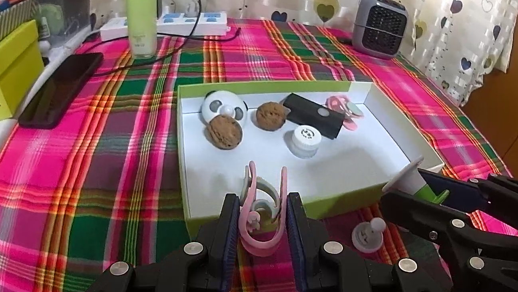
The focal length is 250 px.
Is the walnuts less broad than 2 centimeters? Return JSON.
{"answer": false}
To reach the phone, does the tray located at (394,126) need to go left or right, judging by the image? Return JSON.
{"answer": "left"}
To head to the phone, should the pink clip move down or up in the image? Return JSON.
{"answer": "up"}
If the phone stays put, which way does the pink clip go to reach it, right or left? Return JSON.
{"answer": "left"}
